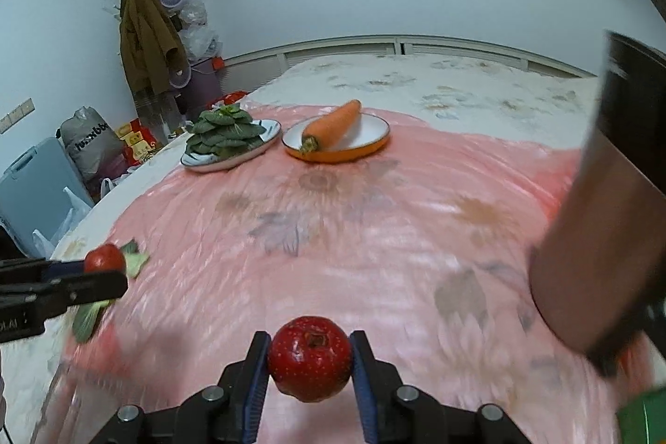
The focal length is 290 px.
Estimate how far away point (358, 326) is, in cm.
20.4
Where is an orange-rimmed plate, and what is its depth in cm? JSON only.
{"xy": [368, 137], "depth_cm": 40.9}
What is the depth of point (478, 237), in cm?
24.3
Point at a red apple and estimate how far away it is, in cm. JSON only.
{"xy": [311, 352], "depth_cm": 9.6}
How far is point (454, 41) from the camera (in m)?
1.173
